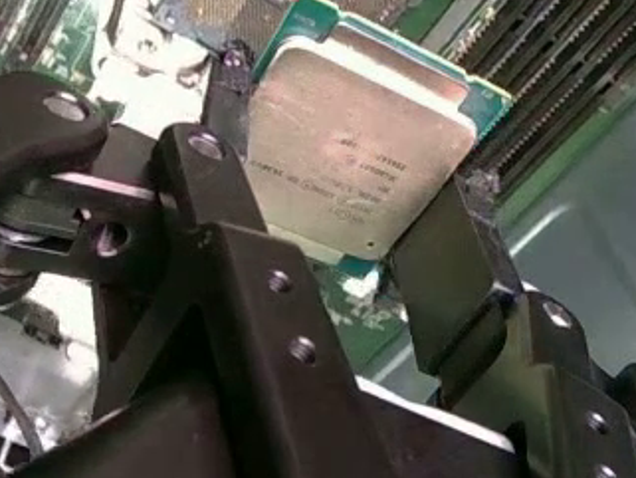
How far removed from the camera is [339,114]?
0.470 feet

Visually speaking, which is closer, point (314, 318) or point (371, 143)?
point (314, 318)

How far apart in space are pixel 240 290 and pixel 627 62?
147 mm

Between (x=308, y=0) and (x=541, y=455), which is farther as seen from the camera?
(x=308, y=0)

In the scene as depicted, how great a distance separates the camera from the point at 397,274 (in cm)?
16.0

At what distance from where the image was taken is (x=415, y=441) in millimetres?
90

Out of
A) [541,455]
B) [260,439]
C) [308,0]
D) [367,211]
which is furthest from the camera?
[367,211]

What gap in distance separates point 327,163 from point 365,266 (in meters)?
0.03

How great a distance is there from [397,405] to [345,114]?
0.07m

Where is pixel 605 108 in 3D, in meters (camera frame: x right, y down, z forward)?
(0.074, -0.034, 0.204)

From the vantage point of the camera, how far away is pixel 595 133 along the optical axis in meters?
0.21

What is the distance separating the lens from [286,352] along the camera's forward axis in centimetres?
8.0

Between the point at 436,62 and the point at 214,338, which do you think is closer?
the point at 214,338

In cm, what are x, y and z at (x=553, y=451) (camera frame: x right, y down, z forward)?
(2.7, 2.4, 9.2)

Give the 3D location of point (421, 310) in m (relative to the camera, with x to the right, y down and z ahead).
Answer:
(0.019, 0.013, 0.147)

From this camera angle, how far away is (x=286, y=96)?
0.14 metres

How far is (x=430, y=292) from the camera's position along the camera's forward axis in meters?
0.15

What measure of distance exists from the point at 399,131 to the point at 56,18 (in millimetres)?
91

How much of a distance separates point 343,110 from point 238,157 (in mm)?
32

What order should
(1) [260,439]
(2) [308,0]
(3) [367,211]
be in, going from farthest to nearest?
(3) [367,211] → (2) [308,0] → (1) [260,439]

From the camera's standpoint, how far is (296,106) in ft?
0.47

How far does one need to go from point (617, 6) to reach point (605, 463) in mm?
128

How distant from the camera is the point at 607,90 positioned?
200mm
